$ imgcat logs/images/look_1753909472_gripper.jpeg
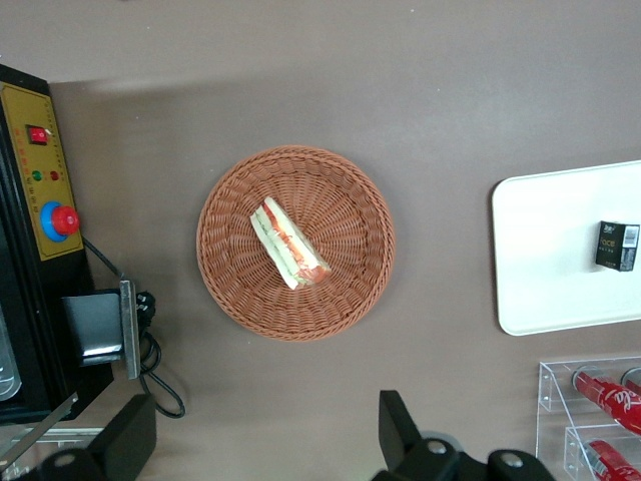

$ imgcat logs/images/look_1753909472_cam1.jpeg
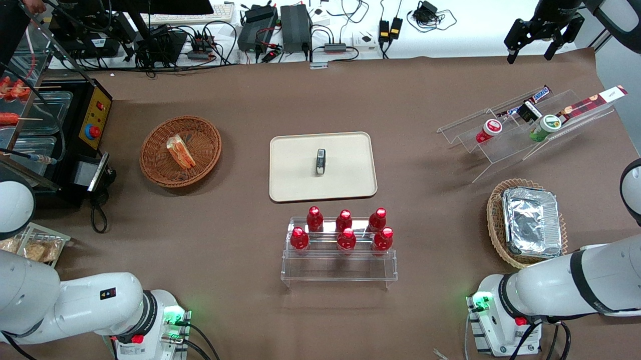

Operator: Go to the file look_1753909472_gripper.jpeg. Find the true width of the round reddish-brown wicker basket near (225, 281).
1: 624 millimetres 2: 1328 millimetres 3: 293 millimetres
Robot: 3
